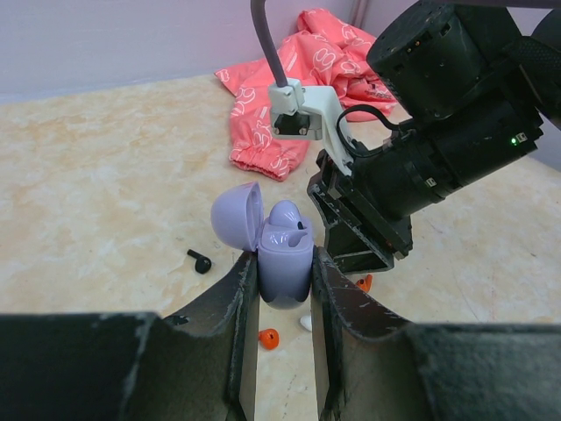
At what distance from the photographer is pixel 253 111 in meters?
0.522

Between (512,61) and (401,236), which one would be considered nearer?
(512,61)

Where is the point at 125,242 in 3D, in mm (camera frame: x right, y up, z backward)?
(-158, -31, -339)

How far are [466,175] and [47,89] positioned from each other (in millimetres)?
595

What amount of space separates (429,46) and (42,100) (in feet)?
1.823

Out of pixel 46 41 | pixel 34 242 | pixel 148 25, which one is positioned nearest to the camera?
pixel 34 242

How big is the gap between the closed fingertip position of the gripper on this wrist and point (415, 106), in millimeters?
131

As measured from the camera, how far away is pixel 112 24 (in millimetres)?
530

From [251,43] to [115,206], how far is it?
494mm

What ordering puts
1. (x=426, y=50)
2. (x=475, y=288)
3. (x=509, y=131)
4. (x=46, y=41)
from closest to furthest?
(x=426, y=50)
(x=509, y=131)
(x=475, y=288)
(x=46, y=41)

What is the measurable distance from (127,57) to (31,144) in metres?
0.232

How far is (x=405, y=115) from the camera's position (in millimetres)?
679

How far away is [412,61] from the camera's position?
0.190 meters

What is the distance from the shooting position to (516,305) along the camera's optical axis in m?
0.358

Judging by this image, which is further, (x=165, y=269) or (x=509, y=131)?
(x=165, y=269)

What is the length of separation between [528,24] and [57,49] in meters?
0.785

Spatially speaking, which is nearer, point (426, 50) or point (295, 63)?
point (426, 50)

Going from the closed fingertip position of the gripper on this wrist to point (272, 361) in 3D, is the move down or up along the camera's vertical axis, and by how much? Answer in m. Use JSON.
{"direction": "down", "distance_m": 0.102}

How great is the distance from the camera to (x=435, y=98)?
20.1 centimetres

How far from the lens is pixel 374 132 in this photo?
1.981 ft

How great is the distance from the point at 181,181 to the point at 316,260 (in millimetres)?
330

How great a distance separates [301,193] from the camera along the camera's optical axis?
0.442m

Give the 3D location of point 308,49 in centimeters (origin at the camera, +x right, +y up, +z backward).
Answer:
(4.1, 28.8, -60.9)

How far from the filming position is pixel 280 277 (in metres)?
0.117

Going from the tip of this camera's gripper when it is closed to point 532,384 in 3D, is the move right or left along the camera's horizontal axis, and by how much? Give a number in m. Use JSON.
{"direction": "right", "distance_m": 0.021}

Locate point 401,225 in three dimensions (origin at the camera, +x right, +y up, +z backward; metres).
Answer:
(0.093, -0.012, -0.273)

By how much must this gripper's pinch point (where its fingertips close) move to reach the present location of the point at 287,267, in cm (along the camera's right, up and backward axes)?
(0.0, 0.0, 3.3)
